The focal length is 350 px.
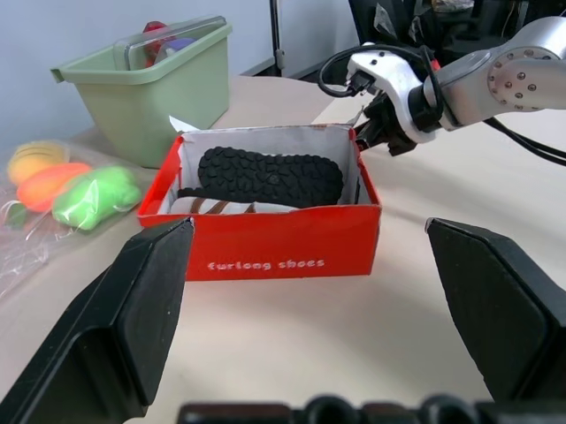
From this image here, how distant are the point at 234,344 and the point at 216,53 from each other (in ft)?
1.518

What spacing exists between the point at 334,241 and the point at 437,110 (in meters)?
0.153

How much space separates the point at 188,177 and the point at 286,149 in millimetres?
115

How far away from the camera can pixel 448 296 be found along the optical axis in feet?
0.295

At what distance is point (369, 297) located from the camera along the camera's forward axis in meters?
0.297

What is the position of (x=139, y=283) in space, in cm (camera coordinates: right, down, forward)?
(-2.7, 1.3, 6.5)

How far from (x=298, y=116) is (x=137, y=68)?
0.274 m

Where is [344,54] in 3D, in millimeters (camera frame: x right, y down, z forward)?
(64, -166, 353)

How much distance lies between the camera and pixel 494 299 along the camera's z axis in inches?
2.77

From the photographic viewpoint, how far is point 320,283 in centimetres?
31.3

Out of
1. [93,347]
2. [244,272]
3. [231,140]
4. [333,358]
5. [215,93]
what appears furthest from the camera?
[215,93]

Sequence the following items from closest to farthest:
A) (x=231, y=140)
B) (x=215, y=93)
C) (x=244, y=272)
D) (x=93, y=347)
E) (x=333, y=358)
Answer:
(x=93, y=347) → (x=333, y=358) → (x=244, y=272) → (x=231, y=140) → (x=215, y=93)

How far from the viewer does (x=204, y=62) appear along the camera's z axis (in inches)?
20.59

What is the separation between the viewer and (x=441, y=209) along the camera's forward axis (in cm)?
37.7

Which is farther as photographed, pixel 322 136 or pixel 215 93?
pixel 215 93

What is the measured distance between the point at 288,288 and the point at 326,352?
6.9 centimetres

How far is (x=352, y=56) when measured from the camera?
0.339 meters

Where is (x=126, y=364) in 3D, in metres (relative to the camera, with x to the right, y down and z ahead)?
(-0.028, 0.027, 0.062)

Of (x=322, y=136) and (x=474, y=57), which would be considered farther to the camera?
(x=322, y=136)

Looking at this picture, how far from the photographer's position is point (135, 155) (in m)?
0.492

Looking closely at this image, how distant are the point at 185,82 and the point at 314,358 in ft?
1.321

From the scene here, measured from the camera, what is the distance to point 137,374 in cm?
6.4

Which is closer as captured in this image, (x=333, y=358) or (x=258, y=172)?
(x=333, y=358)
